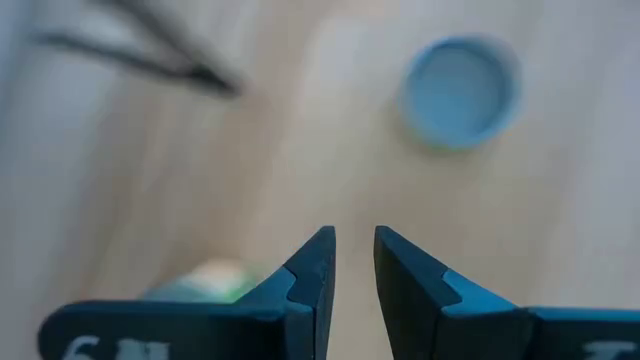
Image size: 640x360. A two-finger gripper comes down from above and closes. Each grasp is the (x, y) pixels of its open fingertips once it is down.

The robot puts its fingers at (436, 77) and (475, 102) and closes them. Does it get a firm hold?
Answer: No

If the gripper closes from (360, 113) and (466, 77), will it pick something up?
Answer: No

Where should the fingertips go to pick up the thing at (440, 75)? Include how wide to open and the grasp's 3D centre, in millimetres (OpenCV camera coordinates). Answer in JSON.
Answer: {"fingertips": [[398, 60], [501, 142]], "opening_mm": 85, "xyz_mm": [82, -54, 209]}

